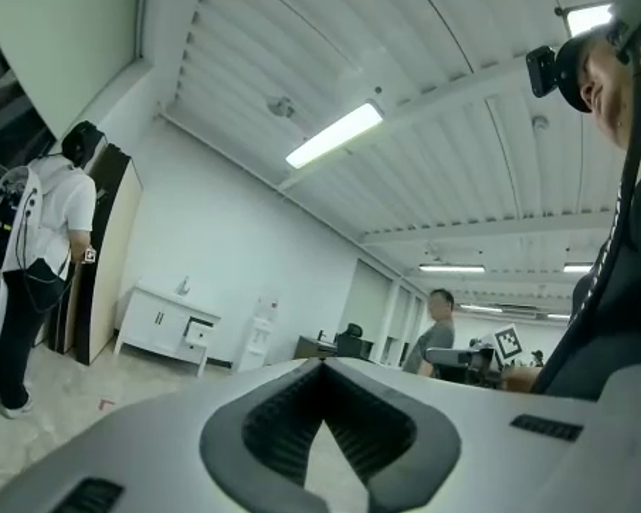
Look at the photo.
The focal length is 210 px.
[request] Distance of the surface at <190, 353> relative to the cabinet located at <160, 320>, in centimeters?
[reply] Approximately 50.7 cm.
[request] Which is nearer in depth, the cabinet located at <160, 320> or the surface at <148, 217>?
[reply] The cabinet located at <160, 320> is closest.
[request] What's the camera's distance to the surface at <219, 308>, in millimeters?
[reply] Somewhere near 2775 mm.
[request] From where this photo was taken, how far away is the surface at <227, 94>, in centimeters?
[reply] Somewhere near 193.7 cm.
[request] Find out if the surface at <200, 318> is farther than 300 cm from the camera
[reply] No
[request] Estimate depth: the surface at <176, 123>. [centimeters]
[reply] Depth: 226.3 cm.
